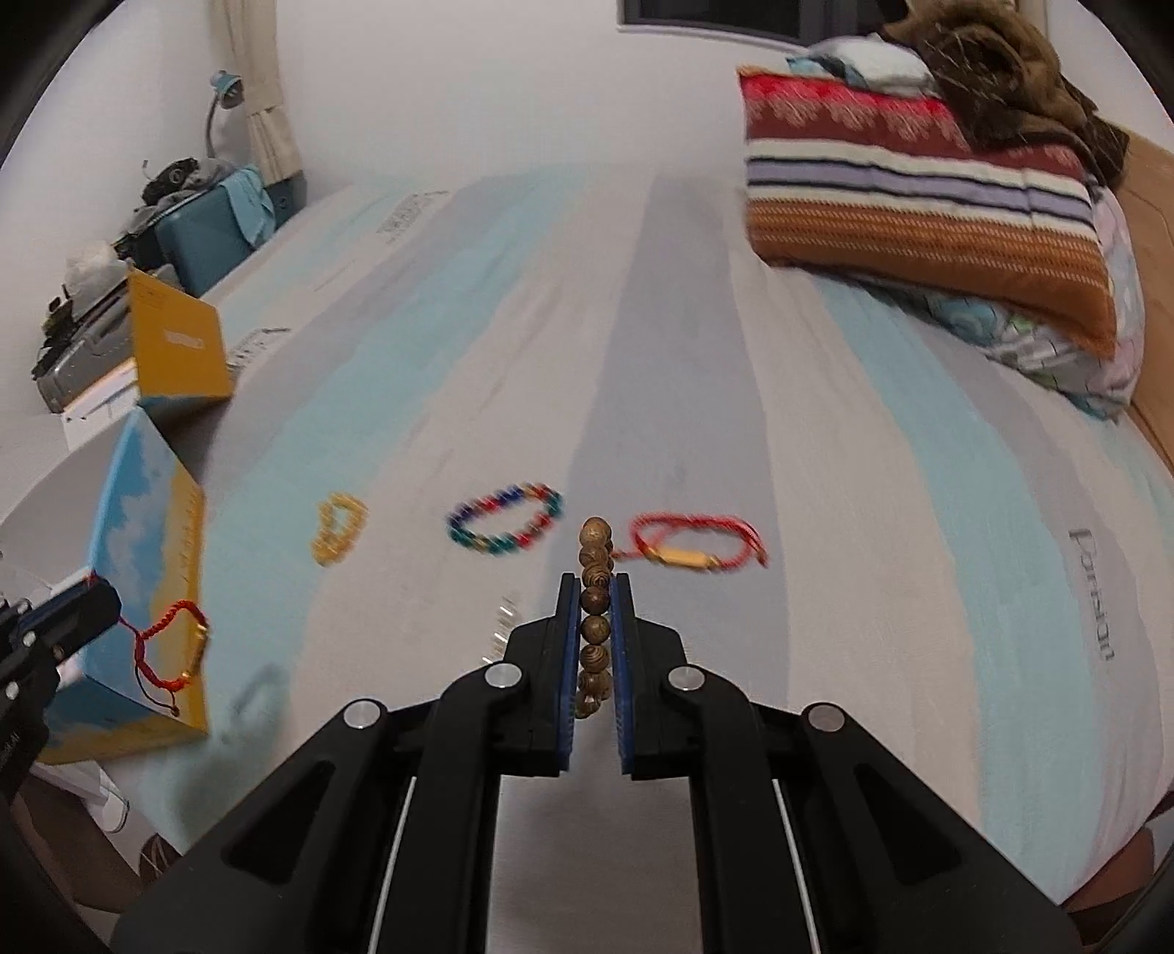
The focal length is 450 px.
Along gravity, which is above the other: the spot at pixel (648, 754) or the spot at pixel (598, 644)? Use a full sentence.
Of the spot at pixel (648, 754) and the spot at pixel (598, 644), the spot at pixel (648, 754) is higher.

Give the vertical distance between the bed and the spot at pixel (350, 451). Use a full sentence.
Measured up from the bed, the spot at pixel (350, 451) is at 0.0 centimeters.

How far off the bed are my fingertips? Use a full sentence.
The tool tip's height over the bed is 11.7 centimeters.

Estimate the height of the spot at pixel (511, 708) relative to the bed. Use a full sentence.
Measured up from the bed, the spot at pixel (511, 708) is at 15.6 centimeters.

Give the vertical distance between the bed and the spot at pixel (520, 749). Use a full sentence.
The spot at pixel (520, 749) is 16.0 centimeters above the bed.

